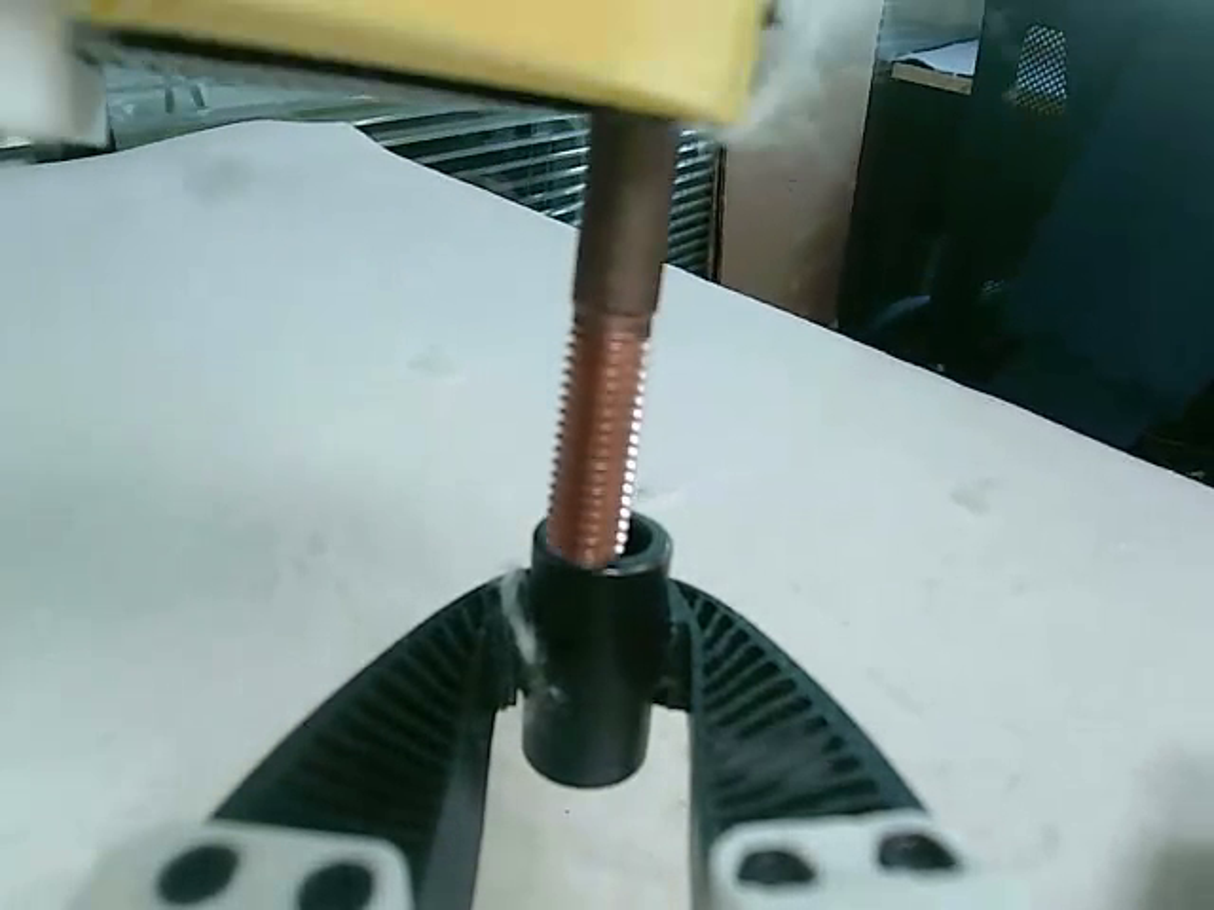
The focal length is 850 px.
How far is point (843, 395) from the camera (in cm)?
43.2
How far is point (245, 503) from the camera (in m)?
0.31
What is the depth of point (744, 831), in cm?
8.4
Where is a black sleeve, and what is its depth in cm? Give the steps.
Location: (598, 664)
Opposite edges: (518, 652), (668, 652)
Size in the image = 668 - 518 = 150 px
Actual size ~ 2.2 cm
Depth = focal length * actual size / size in the image = 850 * 2.2 / 150 = 12.5 cm
